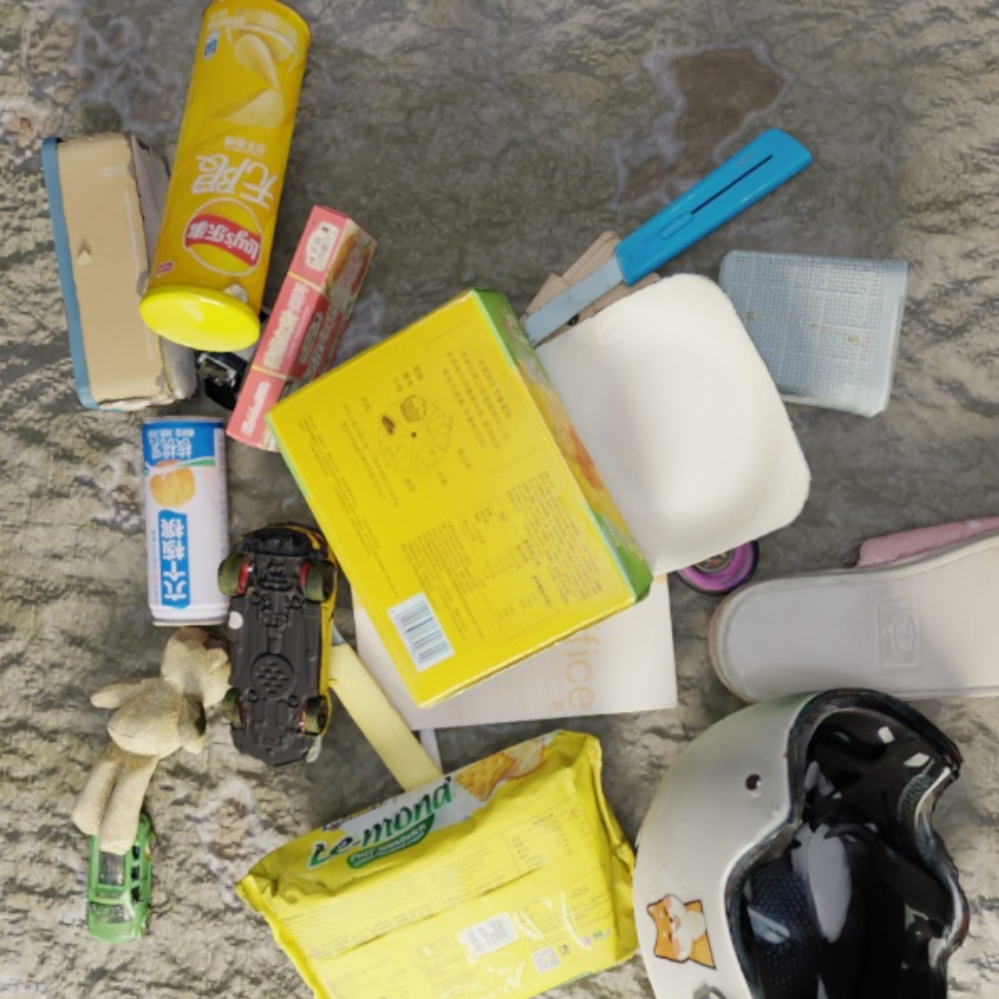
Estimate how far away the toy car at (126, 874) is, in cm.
103.3
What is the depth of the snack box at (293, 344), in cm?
97.9
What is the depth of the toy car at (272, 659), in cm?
97.1
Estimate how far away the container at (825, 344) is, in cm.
95.8
